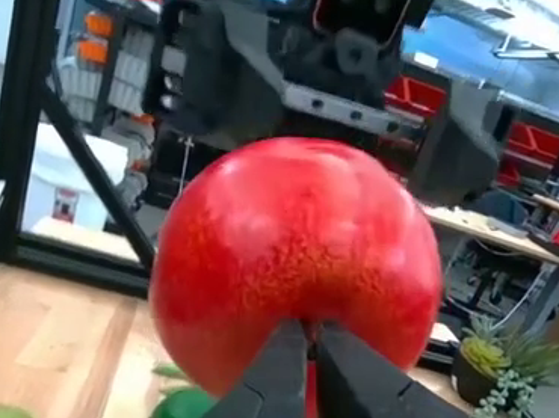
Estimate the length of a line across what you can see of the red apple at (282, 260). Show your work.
True span: about 7.4 cm
Edge pixels: (151, 280), (433, 239)
Span in the image = sqrt((433 - 151)^2 + (280 - 239)^2) = 285 px
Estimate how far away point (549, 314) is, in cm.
332.9
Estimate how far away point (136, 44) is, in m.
2.240
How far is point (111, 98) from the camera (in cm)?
232.0
